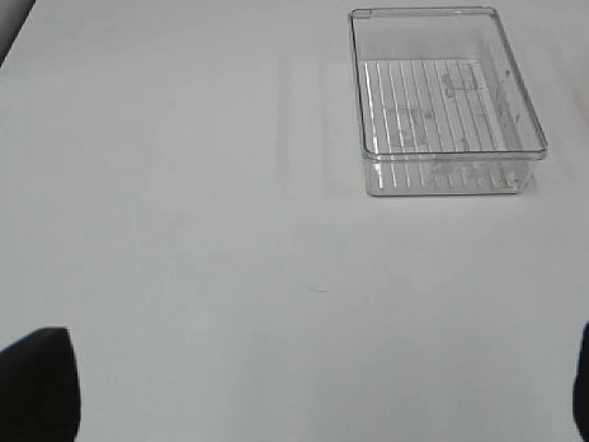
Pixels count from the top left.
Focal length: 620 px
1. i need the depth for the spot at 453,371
I'd say 38.1 cm.
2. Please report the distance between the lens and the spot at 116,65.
About 58.4 cm from the camera.
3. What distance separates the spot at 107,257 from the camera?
44.3 cm from the camera.
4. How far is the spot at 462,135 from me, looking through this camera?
Close to 51.8 cm.
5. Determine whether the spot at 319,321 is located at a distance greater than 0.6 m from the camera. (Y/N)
N
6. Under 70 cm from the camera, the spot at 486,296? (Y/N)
Y
